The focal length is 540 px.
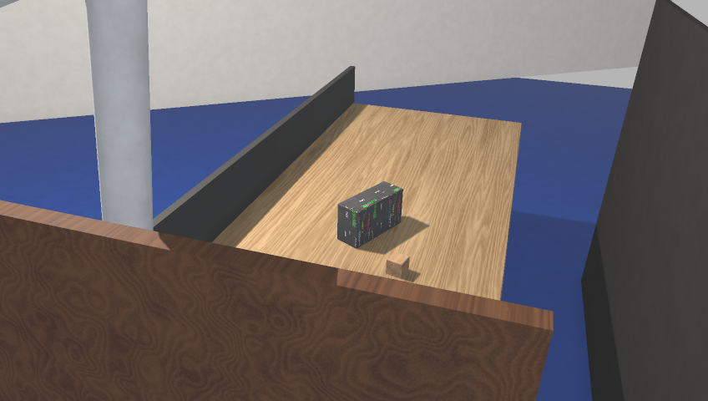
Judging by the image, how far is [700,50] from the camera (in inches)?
49.26

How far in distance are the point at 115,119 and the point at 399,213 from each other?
0.825 m

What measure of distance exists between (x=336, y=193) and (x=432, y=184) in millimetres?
290

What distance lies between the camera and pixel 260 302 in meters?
0.415

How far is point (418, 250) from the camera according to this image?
1.288 metres

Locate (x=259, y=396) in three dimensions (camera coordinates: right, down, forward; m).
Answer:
(-0.081, 0.168, 0.466)

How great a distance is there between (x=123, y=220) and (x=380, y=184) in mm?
735

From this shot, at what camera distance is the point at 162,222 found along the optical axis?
109.6 cm

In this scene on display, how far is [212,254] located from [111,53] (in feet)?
1.173

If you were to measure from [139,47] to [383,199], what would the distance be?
749 mm

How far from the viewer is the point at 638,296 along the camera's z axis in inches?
55.92

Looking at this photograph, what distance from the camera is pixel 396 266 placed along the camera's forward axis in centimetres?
117.9

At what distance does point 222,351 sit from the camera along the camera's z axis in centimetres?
45.4

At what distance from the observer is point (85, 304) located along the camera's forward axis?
482 millimetres

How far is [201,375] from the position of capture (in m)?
0.477

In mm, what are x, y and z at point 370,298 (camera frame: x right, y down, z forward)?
(11, 69, 380)

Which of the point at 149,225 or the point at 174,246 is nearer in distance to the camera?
the point at 174,246

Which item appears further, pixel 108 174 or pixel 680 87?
pixel 680 87

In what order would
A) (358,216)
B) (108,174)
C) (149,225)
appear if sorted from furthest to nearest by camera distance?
(358,216) → (149,225) → (108,174)

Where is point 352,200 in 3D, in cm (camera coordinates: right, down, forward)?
(-0.3, 0.1, 129.0)

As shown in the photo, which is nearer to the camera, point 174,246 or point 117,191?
point 174,246

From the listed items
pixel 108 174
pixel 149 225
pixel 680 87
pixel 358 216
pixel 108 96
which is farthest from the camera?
pixel 680 87

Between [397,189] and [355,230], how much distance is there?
0.167 meters
